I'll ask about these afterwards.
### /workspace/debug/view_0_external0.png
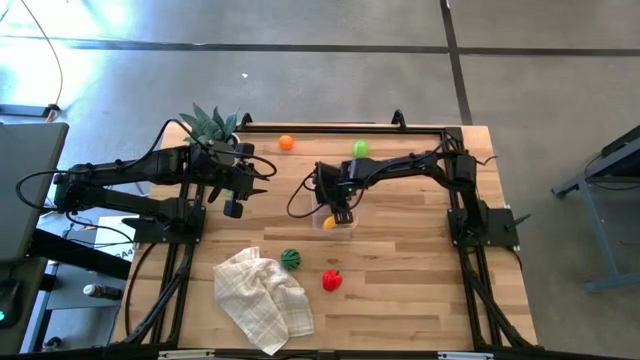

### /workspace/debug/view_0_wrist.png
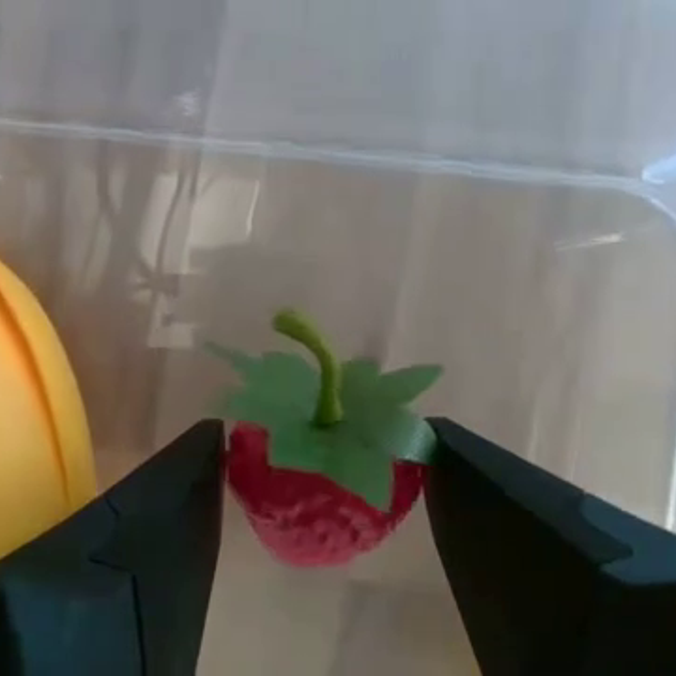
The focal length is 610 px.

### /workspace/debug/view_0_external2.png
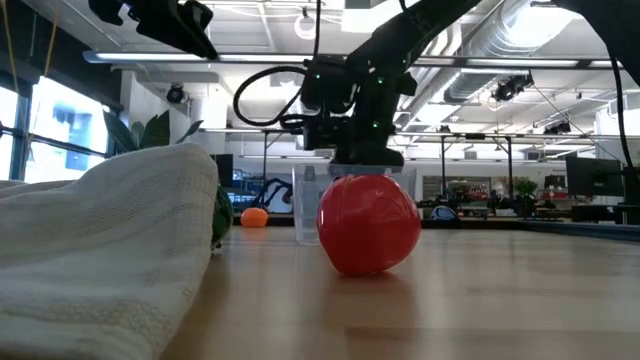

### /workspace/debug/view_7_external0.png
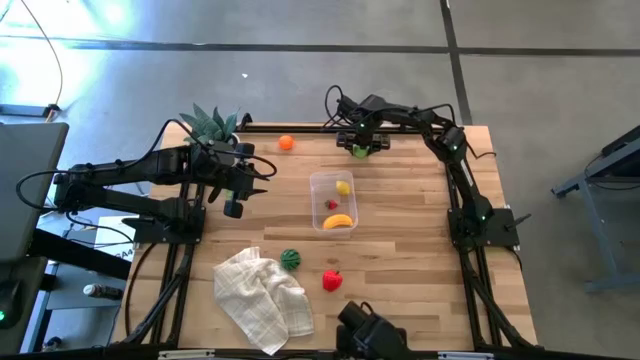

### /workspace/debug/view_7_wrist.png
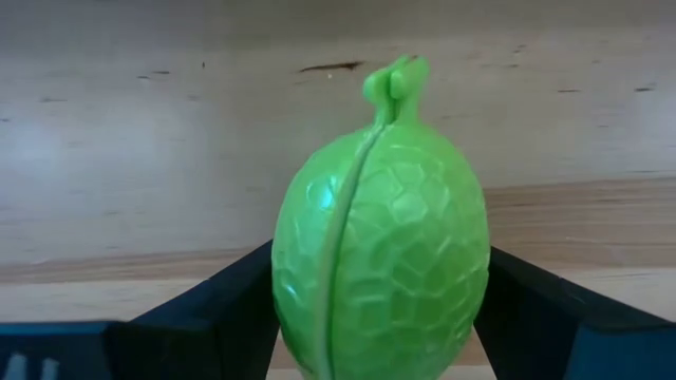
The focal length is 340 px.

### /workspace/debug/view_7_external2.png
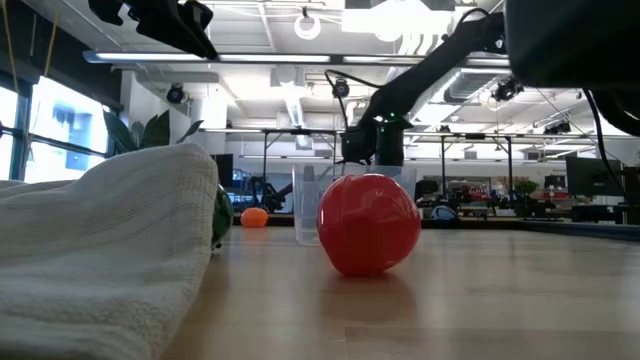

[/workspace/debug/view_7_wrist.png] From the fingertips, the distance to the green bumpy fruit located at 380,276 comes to 1.7 inches.
